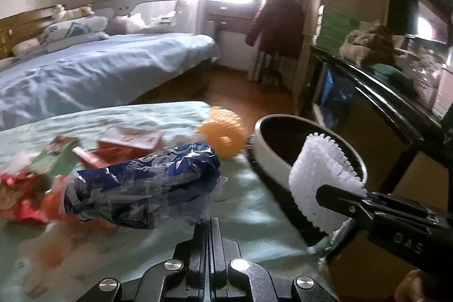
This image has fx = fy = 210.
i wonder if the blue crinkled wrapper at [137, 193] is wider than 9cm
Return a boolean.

false

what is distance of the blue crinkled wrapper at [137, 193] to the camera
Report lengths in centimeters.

10.9

